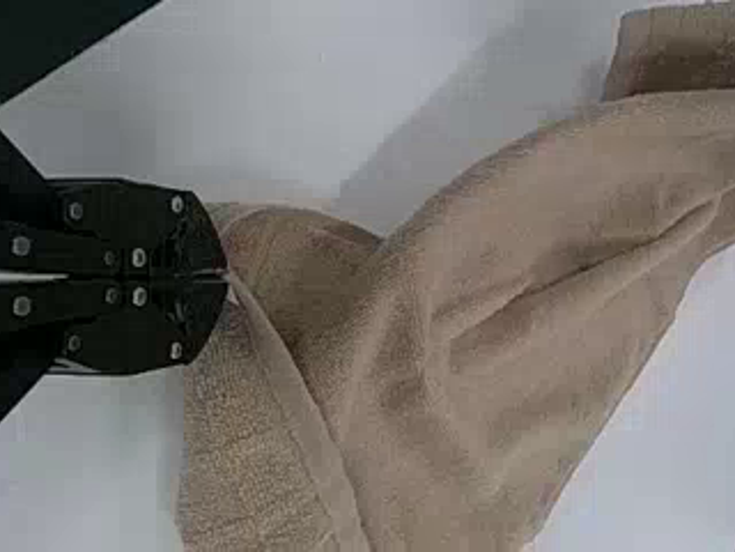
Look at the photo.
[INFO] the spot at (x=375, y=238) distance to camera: 25.6 cm
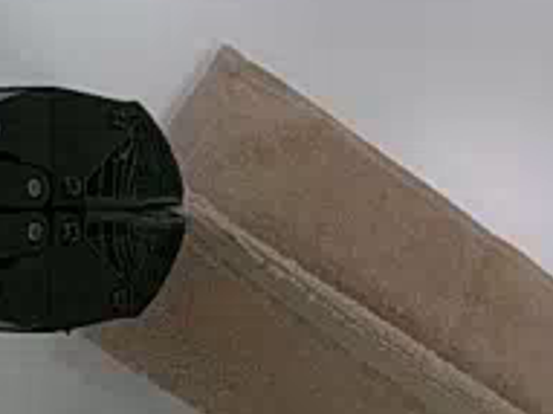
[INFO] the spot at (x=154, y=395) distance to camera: 29.5 cm
